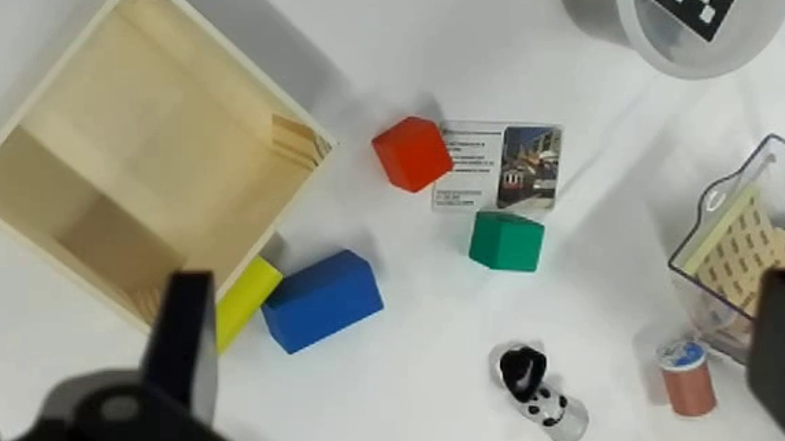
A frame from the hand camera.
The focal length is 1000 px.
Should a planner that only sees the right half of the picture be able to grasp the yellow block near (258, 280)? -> no
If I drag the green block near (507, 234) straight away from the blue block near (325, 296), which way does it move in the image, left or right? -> right
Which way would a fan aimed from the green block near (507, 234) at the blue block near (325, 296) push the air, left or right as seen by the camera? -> left
